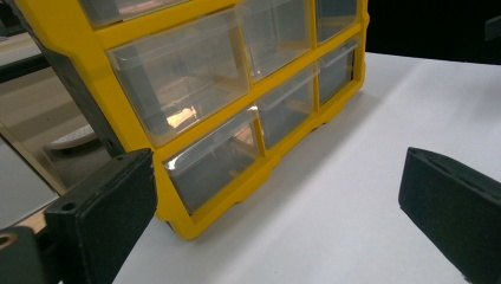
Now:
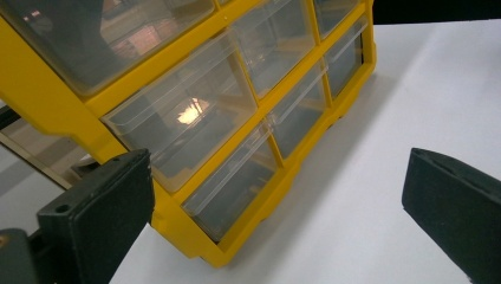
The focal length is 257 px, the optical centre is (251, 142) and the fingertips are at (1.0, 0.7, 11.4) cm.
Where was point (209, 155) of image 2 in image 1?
[197, 122]
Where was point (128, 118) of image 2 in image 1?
[131, 55]
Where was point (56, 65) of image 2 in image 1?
out of view
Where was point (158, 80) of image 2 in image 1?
[166, 32]
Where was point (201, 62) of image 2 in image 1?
[206, 27]
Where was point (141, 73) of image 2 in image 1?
[151, 20]
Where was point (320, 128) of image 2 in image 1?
[305, 128]
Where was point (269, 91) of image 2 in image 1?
[263, 78]
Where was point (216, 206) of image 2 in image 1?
[195, 180]
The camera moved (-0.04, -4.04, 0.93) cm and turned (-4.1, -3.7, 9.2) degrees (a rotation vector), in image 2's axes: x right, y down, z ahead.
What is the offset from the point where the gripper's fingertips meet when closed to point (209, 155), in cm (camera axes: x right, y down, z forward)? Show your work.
In image 1: (197, 122)
Lens distortion: small
Without the rotation = (197, 122) rotated by (4.1, 3.7, -9.2) degrees = (210, 111)
Shift in y = 111 − 155 = -44 px
Pixels from centre = 111 − 142 = -31 px
Depth = (focal length × move down − pixels from centre × move ahead) / shift = (257 × (-4.04) − (-31) × 0.93) / (-44) = (-1038.28 − (-28.83)) / (-44) = -1009.45 / (-44) = 22.9 cm
Right of the camera = (x − centre x) × depth / focal length = (209 − 251) × 22.9 / 257 = -3.7 cm
Down from the camera = (y − centre y) × depth / focal length = (155 − 142) × 22.9 / 257 = 1.2 cm
Offset = (right, down, depth) − fingertips = (-3.7, 1.2, 22.9) − (1.0, 0.7, 11.4) = (-4.7, 0.5, 11.5) cm
Would the fingertips close on that exact spot? no
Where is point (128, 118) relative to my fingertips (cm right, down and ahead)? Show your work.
In image 1: (131, 55)
Lens distortion: small
Without the rotation = (131, 55) rotated by (4.1, 3.7, -9.2) degrees = (134, 56)
Shift in y = 56 − 118 = -62 px
Pixels from centre = 56 − 142 = -86 px
Depth = (focal length × move down − pixels from centre × move ahead) / shift = (257 × (-4.04) − (-86) × 0.93) / (-62) = (-1038.28 − (-79.98)) / (-62) = -958.3 / (-62) = 15.5 cm
Right of the camera = (x − centre x) × depth / focal length = (128 − 251) × 15.5 / 257 = -7.4 cm
Down from the camera = (y − centre y) × depth / focal length = (118 − 142) × 15.5 / 257 = -1.4 cm
Offset = (right, down, depth) − fingertips = (-7.4, -1.4, 15.5) − (1.0, 0.7, 11.4) = (-8.4, -2.1, 4.1) cm
Would the fingertips close on that exact spot? no
